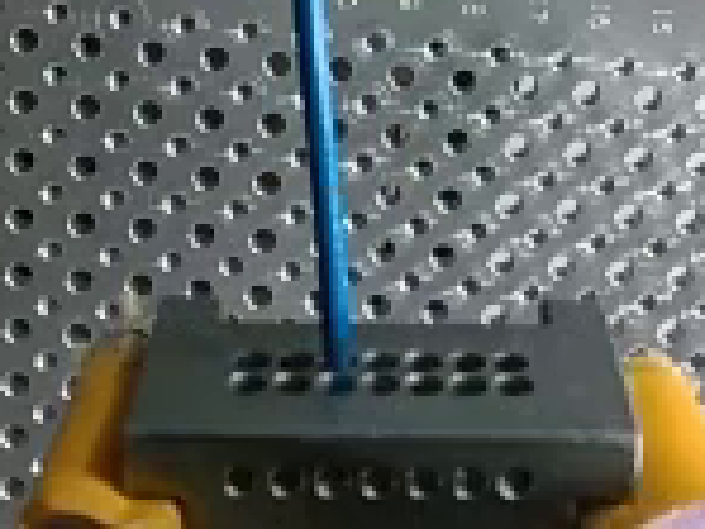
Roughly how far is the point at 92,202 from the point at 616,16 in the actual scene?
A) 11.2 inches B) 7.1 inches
B)
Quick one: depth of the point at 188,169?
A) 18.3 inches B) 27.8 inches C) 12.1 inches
A)
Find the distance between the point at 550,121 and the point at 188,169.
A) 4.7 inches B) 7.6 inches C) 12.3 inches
A)
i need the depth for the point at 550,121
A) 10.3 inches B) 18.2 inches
B)
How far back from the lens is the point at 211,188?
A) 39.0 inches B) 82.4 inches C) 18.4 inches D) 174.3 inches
C)
